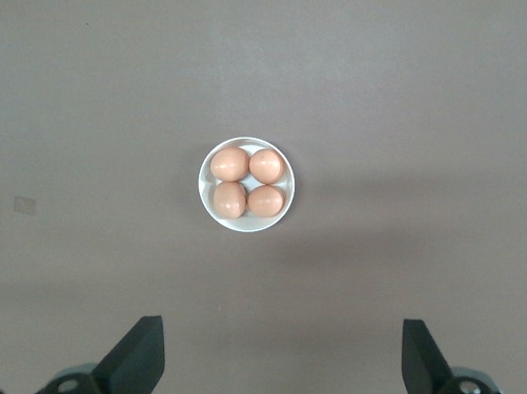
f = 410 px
The small oval orange-brown egg at (265, 200) is roughly 1.8 in across.
Side to side, the width of the bowl is about 4.8 in.
Judging by eye, the bowl is 20.5 in from the camera.
The straight-line distance between the bowl at (249, 223) and the small oval orange-brown egg at (265, 200) is 1.5 in.
